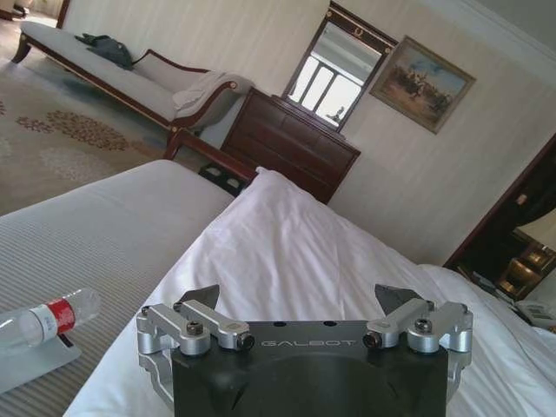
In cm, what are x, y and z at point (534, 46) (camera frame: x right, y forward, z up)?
(235.3, 315.5, 154.4)

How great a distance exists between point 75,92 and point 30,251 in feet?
9.490

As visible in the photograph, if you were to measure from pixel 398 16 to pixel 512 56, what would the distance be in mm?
1141

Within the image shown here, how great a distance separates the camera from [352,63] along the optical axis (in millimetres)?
3324

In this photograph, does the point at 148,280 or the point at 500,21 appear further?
the point at 500,21

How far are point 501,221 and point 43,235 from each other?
3.902 m

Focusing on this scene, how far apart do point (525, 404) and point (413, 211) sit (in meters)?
2.856

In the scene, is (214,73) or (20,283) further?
(214,73)

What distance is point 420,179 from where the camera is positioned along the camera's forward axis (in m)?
3.610

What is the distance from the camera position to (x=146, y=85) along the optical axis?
3031 millimetres

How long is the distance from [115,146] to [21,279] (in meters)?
2.134

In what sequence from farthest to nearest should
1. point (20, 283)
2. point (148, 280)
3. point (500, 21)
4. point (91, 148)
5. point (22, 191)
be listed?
point (500, 21) > point (91, 148) > point (22, 191) > point (148, 280) > point (20, 283)

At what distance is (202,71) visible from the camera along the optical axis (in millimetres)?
3445

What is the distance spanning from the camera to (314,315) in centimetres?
81.2

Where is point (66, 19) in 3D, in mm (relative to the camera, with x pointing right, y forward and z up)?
(-2178, 3460, 1973)

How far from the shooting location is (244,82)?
9.659ft

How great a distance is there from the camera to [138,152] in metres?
2.713

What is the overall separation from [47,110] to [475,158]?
151.10 inches

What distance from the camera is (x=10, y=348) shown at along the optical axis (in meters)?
0.540

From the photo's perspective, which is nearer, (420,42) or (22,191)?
(22,191)

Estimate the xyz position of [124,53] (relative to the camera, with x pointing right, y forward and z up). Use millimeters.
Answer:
(-1513, 3306, 1554)

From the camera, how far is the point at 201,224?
1290mm

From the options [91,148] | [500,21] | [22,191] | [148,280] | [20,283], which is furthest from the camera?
[500,21]
